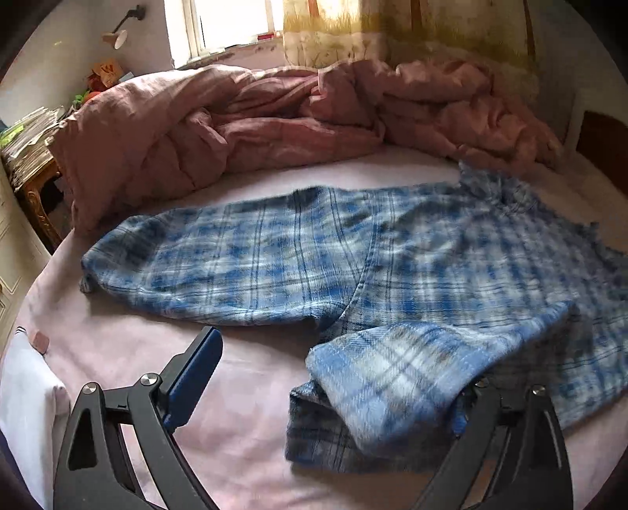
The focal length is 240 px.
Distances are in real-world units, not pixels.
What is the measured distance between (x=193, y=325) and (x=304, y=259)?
14.1cm

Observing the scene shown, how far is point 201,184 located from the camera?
40.4cm

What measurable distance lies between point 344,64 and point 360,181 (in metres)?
0.276

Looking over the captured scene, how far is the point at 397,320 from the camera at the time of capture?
0.211 meters

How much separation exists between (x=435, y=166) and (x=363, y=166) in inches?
6.25

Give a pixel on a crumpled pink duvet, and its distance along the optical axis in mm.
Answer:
(255, 122), 399 mm

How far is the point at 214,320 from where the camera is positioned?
21.5cm

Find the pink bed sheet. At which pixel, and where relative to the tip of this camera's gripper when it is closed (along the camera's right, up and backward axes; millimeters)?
[243, 392], offset (-57, -74, -42)

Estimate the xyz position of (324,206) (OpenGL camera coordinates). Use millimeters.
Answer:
(16, 75, -324)

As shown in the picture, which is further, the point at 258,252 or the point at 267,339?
the point at 258,252

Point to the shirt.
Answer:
[393, 385]

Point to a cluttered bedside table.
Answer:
(31, 157)

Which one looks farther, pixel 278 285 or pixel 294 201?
pixel 294 201

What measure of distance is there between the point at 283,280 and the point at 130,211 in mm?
383

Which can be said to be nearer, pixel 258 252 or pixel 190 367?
pixel 190 367

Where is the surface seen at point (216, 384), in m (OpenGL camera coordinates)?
(-0.084, -0.107, -0.178)

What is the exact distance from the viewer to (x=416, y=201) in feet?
1.069

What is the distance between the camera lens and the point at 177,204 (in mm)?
386

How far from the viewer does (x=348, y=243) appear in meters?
0.278

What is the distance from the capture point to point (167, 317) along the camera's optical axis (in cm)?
22.8

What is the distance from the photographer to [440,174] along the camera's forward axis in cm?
39.7
